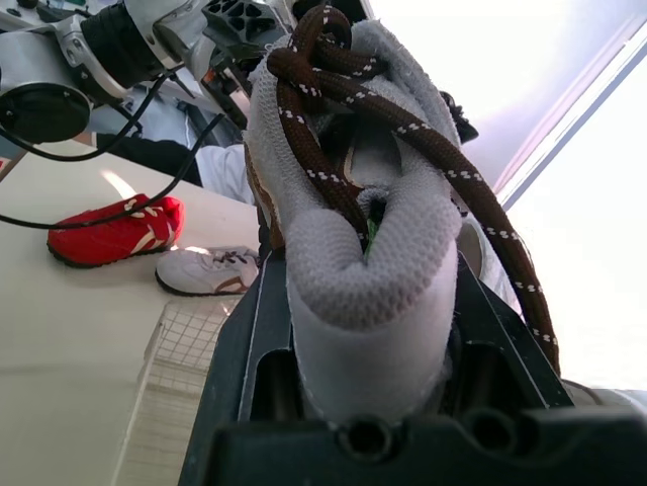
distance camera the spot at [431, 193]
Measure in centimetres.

6 cm

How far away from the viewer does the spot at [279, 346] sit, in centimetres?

6 cm

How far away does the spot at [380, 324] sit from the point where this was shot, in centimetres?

6 cm

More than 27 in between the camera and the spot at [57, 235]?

no

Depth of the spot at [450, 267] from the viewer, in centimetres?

6 cm

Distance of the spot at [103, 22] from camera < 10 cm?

no

